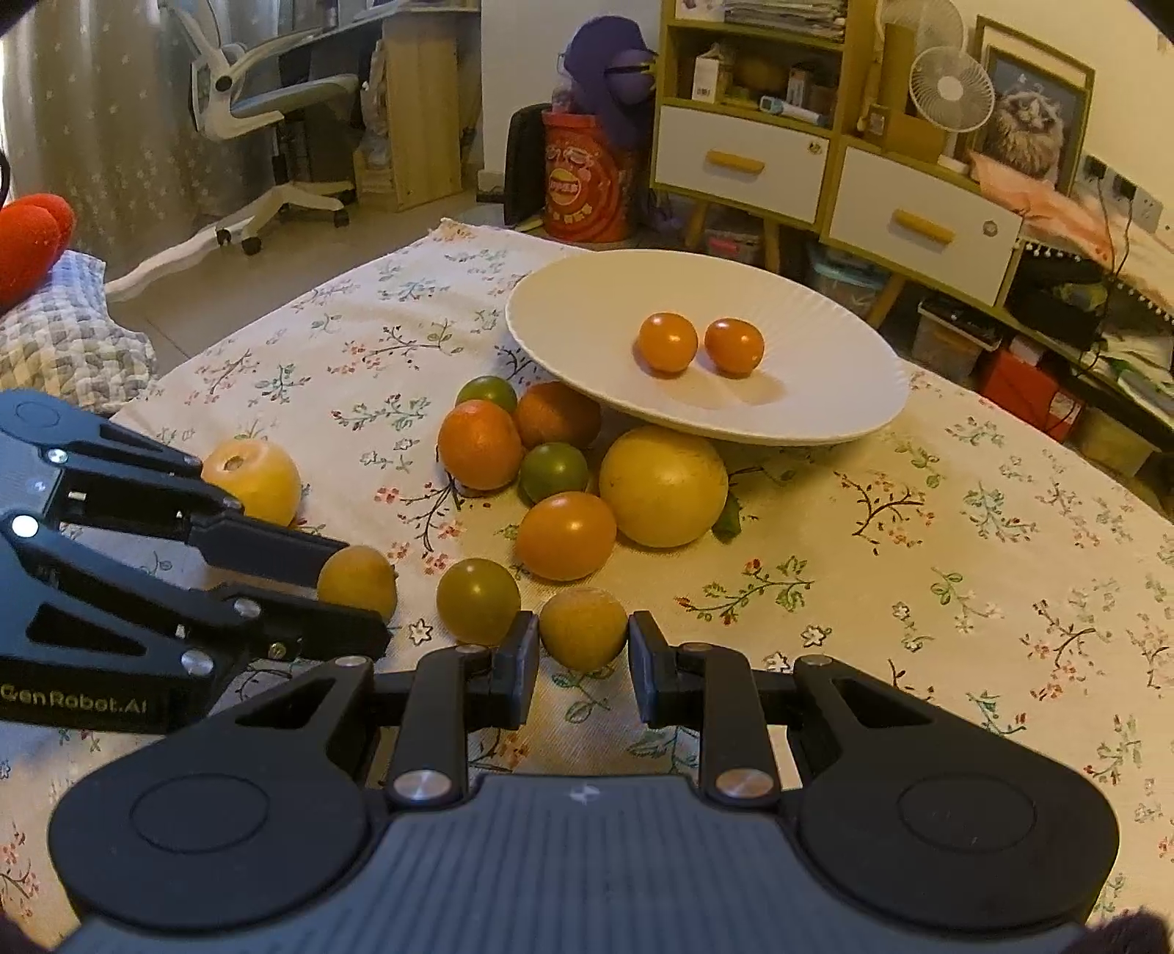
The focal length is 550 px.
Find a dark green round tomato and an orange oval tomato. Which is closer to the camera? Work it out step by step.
Dark green round tomato: pixel (478, 600), depth ≈ 16.7 cm
Orange oval tomato: pixel (566, 536), depth ≈ 18.9 cm
Compare the depths: 16.7 < 18.9
Answer: dark green round tomato
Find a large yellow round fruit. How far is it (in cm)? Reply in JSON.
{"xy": [663, 486], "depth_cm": 19.7}
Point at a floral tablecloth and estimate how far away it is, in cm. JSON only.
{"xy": [953, 551], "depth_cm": 20.7}
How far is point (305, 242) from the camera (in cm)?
140.3
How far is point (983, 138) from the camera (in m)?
0.71
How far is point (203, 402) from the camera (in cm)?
27.1
